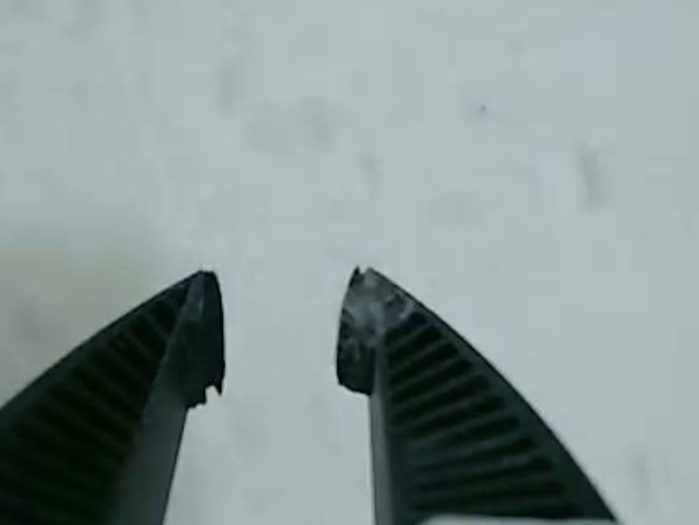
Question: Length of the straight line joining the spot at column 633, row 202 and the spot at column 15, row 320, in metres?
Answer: 0.159 metres

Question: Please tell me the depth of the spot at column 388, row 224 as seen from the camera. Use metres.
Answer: 0.193 metres

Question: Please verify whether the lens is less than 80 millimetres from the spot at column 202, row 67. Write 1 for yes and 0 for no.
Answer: 0

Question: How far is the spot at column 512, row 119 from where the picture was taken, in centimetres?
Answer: 21.1 centimetres

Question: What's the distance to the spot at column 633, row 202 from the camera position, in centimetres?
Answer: 22.4 centimetres

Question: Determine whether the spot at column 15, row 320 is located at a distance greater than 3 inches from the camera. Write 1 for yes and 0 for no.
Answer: 1

